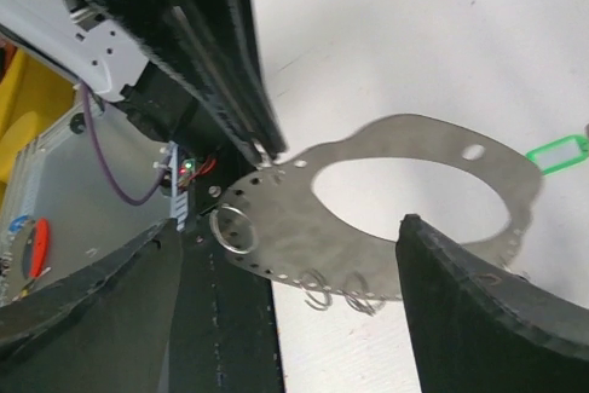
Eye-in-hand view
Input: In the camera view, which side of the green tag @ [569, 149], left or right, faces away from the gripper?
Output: Right
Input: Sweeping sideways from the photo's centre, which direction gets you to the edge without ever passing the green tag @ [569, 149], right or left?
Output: Left
